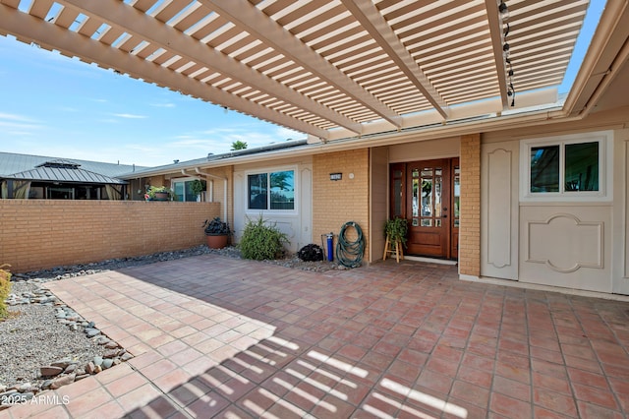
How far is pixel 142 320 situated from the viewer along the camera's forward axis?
10.3 ft

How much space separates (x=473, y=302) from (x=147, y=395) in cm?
373

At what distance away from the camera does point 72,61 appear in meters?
2.63

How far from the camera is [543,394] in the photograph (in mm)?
1908

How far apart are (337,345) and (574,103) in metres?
3.79

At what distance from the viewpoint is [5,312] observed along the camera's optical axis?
311 centimetres

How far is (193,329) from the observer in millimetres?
2902

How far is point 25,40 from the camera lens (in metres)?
2.18

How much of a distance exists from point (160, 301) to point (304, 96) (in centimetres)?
340

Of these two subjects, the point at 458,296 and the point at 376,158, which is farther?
the point at 376,158

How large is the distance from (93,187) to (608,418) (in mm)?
14467

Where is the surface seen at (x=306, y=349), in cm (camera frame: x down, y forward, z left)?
(128, 252, 8)

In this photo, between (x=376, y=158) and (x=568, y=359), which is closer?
(x=568, y=359)

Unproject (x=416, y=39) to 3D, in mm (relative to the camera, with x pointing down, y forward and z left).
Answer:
(-1510, 2443, -906)

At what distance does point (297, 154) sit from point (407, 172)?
2.63 meters

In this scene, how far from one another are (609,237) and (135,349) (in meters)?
5.93

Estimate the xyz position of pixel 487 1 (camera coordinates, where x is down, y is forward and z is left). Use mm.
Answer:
(-1299, 1714, -1084)

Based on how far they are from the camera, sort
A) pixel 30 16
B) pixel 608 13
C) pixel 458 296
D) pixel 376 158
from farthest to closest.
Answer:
pixel 376 158 → pixel 458 296 → pixel 30 16 → pixel 608 13

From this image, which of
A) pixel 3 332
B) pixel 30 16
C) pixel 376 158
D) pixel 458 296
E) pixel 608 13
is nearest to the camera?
pixel 608 13

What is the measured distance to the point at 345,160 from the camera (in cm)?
620

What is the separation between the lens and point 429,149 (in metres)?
5.94

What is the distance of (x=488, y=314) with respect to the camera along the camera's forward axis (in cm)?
330

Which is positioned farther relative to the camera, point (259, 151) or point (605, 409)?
point (259, 151)
